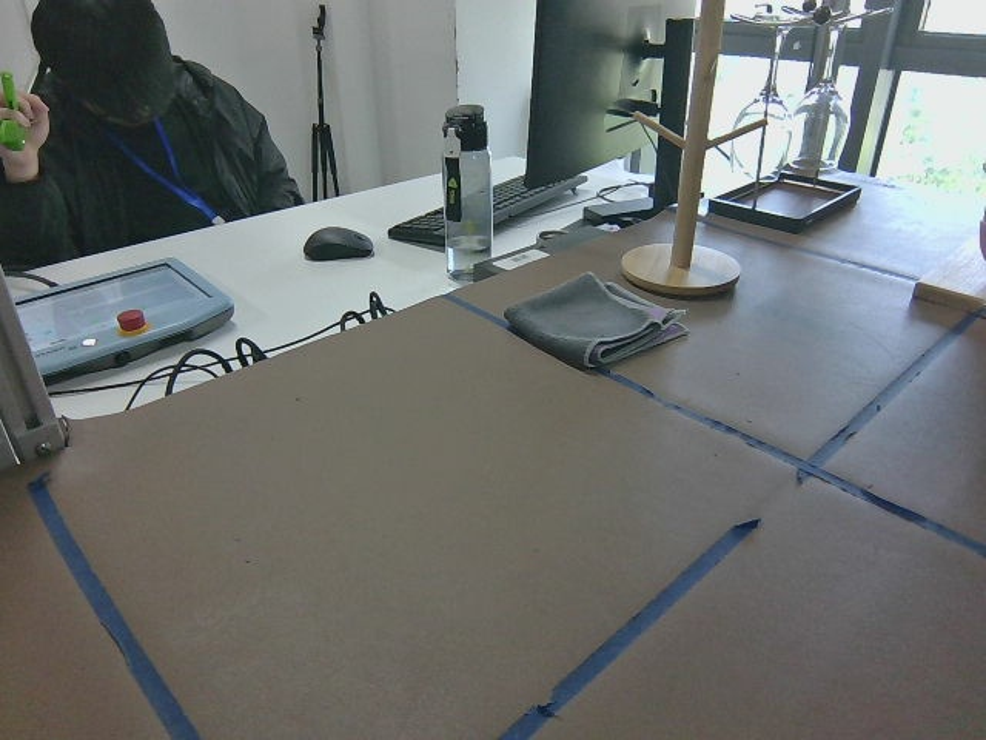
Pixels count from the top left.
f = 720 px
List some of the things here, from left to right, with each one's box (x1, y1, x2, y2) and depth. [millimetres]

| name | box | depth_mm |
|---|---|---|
| black computer mouse | [304, 227, 373, 261] | 1107 |
| black keyboard | [388, 176, 587, 250] | 1266 |
| clear water bottle | [442, 105, 493, 281] | 949 |
| gray cloth | [504, 273, 687, 368] | 666 |
| black computer monitor | [525, 0, 695, 224] | 959 |
| wine glass | [787, 22, 849, 177] | 1045 |

